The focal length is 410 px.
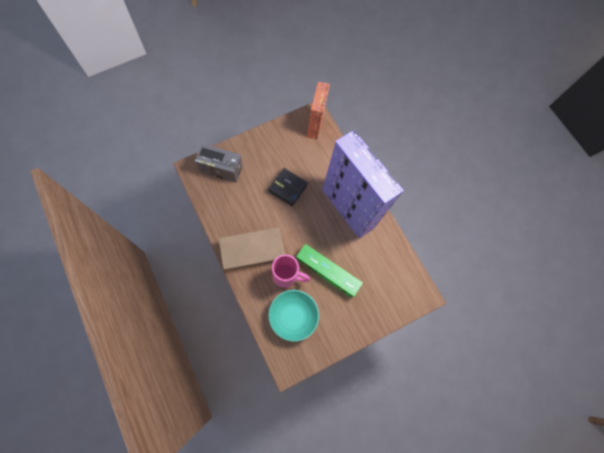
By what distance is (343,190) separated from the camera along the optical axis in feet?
3.62

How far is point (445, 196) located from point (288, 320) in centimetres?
117.0

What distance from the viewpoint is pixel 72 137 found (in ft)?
6.39

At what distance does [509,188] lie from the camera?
2.00 metres

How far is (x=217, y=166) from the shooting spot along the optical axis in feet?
3.84

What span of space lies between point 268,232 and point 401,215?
94.9 cm

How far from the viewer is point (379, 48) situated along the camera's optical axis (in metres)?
2.21

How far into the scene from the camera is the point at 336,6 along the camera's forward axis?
2.27 m

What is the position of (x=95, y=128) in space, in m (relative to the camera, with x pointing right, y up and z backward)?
(-1.015, 0.478, -1.970)

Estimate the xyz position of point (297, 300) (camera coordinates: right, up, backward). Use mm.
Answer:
(-12, -206, -1137)

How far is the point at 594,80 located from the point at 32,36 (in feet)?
8.99

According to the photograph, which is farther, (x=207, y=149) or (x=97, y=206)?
(x=97, y=206)

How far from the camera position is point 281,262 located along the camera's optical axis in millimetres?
1131

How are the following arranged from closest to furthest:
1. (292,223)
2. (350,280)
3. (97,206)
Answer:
(350,280) < (292,223) < (97,206)

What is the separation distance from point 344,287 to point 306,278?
0.12 metres

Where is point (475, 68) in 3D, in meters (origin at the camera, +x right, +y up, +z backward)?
(0.893, 0.814, -2.198)

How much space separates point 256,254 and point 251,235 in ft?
0.19

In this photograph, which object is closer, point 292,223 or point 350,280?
point 350,280

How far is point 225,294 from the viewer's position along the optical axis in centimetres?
177.0

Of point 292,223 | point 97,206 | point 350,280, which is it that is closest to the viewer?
point 350,280

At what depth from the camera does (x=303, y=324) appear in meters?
1.12

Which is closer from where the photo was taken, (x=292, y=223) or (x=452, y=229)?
(x=292, y=223)

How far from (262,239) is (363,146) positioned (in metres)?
0.38
